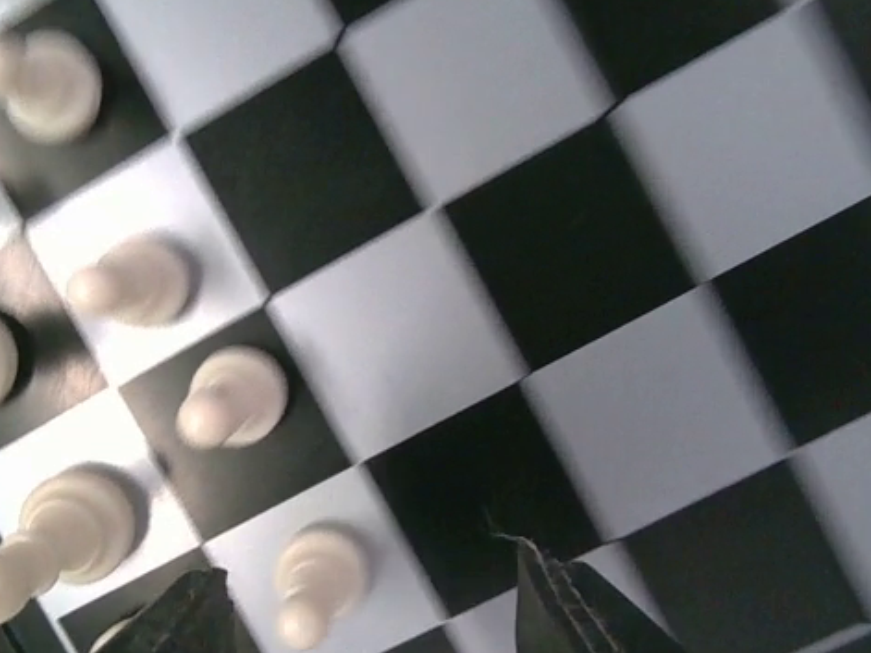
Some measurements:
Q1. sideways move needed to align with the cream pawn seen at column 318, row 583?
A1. About 1.2 cm to the left, I think.

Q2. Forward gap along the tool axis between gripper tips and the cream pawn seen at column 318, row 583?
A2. The cream pawn seen at column 318, row 583: 2.5 cm.

